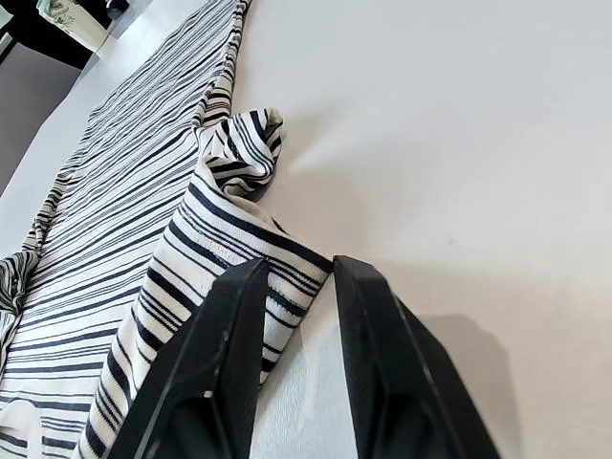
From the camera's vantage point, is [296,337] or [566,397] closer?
[566,397]

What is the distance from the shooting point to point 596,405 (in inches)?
2.45

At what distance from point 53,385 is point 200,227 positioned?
0.166 metres

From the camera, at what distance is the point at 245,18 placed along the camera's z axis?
9.82 inches

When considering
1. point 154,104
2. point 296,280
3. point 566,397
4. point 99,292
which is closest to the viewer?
point 566,397

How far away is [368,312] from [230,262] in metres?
0.069

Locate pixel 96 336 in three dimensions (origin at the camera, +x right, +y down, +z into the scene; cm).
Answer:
(-13.1, 5.6, 18.3)

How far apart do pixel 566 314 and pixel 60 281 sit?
0.331 metres

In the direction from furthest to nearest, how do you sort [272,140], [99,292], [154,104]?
[154,104] → [99,292] → [272,140]

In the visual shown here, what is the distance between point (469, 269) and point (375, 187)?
1.79 inches

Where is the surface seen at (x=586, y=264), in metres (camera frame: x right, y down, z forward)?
(0.071, 0.004, 0.072)

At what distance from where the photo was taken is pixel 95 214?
0.268m

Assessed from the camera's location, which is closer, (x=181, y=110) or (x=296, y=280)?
(x=296, y=280)

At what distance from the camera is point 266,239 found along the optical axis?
0.363ft

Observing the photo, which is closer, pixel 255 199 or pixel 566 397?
pixel 566 397

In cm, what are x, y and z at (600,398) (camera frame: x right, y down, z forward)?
(6.5, 3.3, 6.2)

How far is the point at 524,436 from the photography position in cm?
6.7

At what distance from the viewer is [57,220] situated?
323mm

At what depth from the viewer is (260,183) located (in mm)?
147

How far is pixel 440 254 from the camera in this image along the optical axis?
0.092 metres

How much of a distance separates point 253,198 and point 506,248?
111 millimetres

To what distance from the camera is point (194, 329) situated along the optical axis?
0.064m

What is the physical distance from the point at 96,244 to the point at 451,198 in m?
0.263
